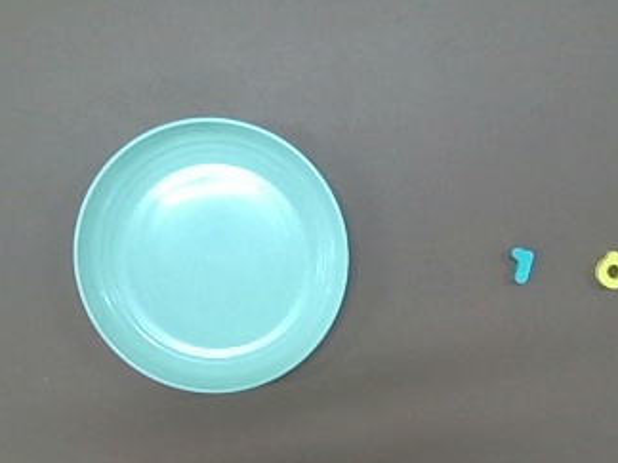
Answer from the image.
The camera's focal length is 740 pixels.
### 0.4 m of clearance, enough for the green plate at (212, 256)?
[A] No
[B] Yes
B

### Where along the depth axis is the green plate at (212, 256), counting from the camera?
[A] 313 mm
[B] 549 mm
B

